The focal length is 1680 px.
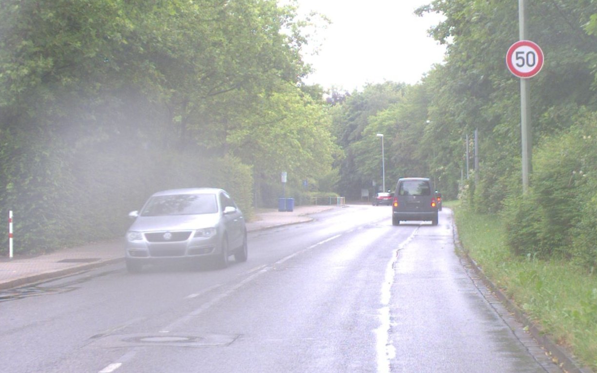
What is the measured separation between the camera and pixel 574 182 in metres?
22.3

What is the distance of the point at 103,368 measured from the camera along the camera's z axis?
13.7 metres

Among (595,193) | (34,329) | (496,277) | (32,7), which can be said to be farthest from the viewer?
(32,7)

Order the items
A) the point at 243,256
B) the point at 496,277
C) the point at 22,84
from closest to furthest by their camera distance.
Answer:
the point at 496,277 < the point at 243,256 < the point at 22,84

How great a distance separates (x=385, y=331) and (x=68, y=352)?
334 cm

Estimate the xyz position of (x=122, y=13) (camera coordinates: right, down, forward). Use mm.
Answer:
(-3817, -3714, 36437)

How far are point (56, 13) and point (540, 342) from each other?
24.2 meters

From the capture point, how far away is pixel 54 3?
1417 inches

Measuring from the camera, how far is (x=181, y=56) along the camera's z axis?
4476 centimetres

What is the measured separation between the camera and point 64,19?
35854mm

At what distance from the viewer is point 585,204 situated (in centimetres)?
2207

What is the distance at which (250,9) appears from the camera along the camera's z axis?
172 feet

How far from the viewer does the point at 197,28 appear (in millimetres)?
46969

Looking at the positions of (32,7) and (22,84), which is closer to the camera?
(32,7)

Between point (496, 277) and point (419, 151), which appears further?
point (419, 151)

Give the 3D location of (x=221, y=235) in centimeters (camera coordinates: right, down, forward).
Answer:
(-136, 87, 2993)

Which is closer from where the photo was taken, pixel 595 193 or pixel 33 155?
pixel 595 193

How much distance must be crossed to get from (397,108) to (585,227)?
4610 millimetres

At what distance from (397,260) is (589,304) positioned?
34.4 ft

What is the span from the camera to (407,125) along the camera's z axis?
2662cm

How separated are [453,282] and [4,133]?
19.8 metres

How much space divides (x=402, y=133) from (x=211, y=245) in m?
4.84

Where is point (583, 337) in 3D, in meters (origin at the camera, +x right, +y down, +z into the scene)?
(2.40, 1.27, 14.09)
